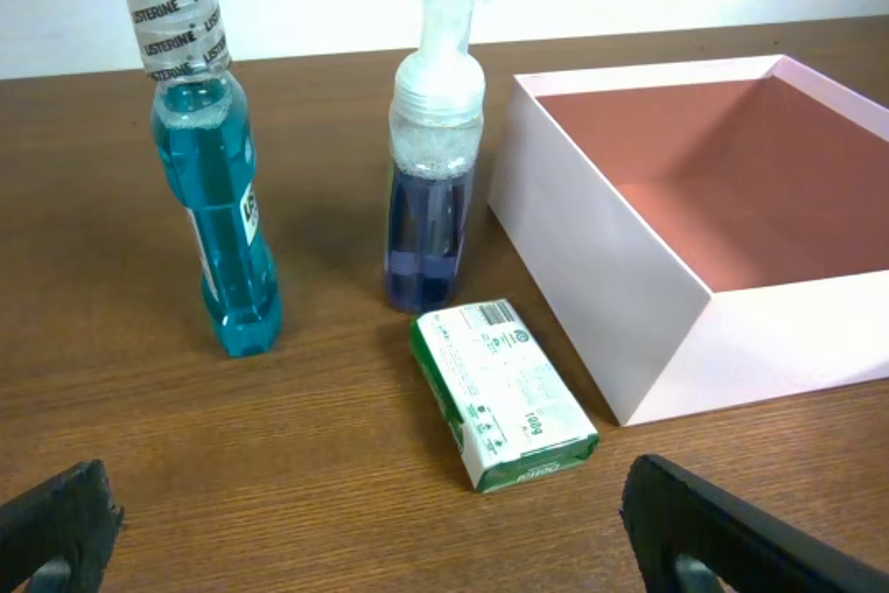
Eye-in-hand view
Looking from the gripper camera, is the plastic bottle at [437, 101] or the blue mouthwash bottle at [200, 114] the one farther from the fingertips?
plastic bottle

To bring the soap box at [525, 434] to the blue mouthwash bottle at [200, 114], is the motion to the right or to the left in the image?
left

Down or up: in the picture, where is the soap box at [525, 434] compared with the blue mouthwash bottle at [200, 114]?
down

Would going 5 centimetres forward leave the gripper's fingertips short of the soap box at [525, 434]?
yes

